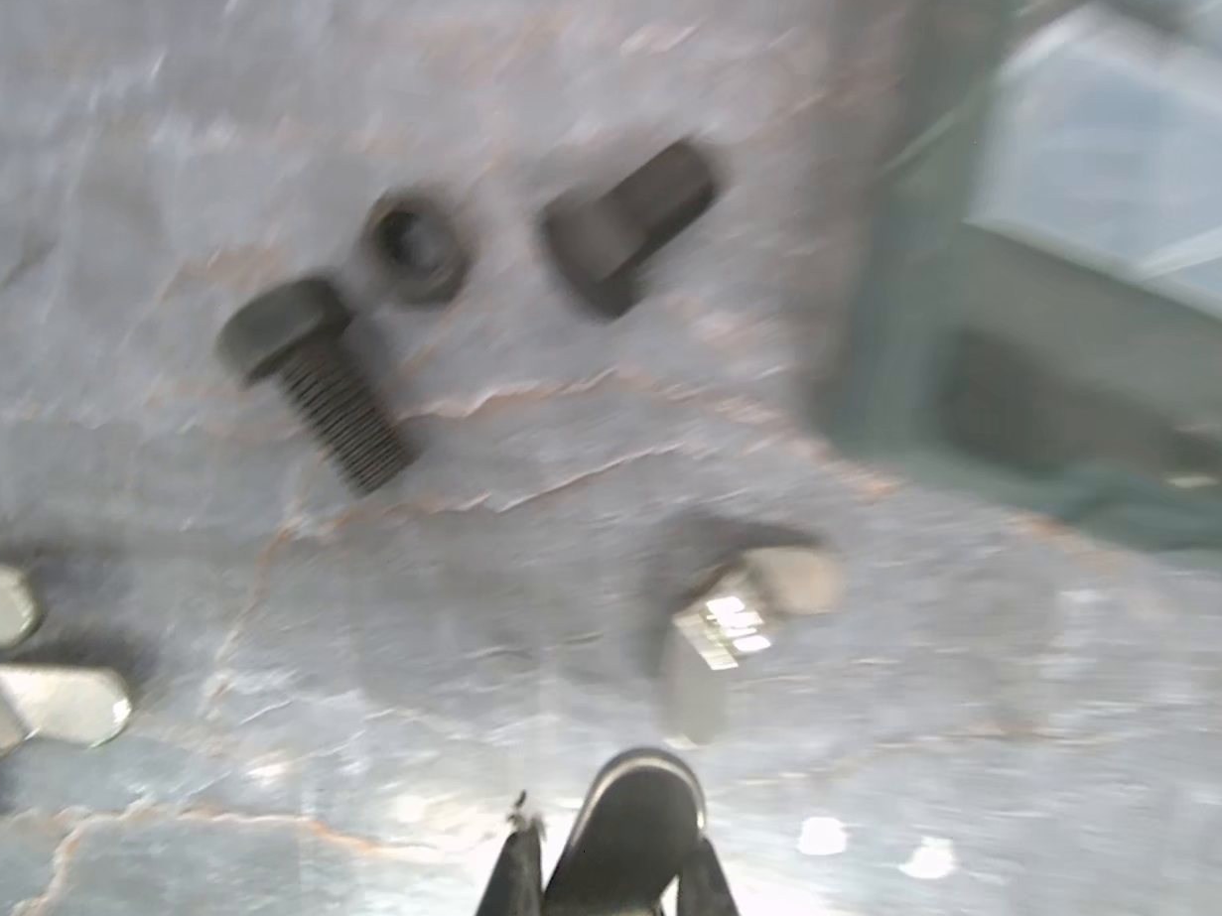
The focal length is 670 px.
Q1. Scanning the photo from its left edge to its right, does the centre come before or after the black screw at pixel <280, 335>?
A1. after

Q2. Suppose the photo fades out column by column, beginning on the right. Is the black nut at pixel <412, 249> gone before the middle of the picture?
A2. no

